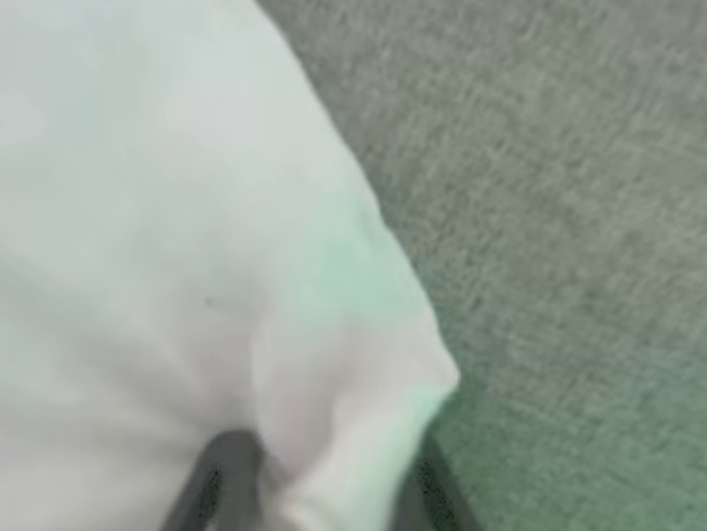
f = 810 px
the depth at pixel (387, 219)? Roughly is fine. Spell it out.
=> four inches
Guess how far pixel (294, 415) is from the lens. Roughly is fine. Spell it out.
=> three inches
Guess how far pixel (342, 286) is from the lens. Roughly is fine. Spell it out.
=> three inches
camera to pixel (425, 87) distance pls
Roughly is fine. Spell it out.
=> four inches
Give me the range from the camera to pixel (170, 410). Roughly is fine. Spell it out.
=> four inches
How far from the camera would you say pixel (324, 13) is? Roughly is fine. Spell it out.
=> four inches
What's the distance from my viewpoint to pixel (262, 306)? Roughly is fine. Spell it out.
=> three inches
